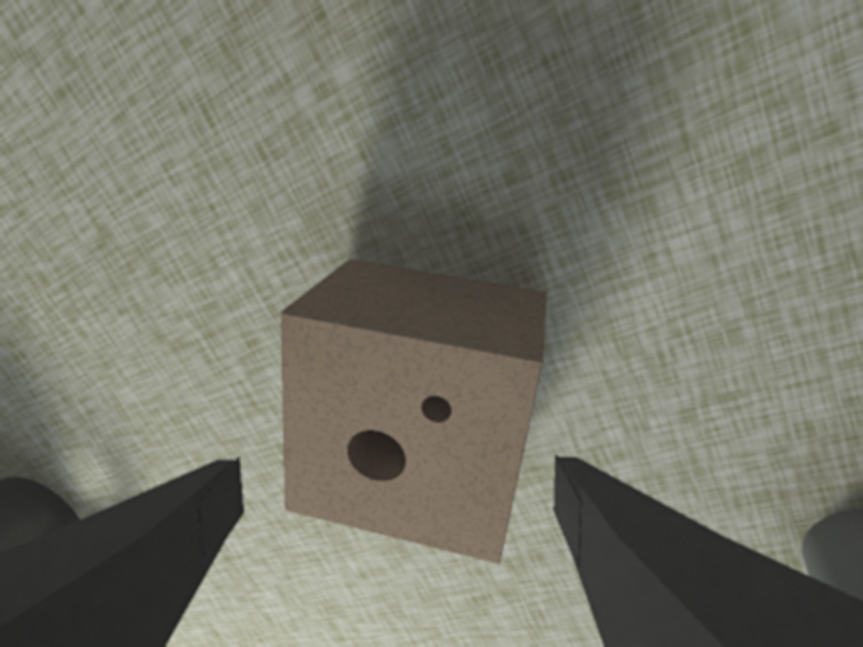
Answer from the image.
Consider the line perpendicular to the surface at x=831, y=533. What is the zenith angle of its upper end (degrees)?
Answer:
81°
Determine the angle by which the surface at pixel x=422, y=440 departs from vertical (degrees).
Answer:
90°
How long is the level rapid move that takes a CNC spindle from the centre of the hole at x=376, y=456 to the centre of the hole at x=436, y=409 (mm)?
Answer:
28 mm
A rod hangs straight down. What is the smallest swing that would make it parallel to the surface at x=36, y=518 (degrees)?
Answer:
9°
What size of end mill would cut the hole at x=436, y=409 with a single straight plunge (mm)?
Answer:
9 mm
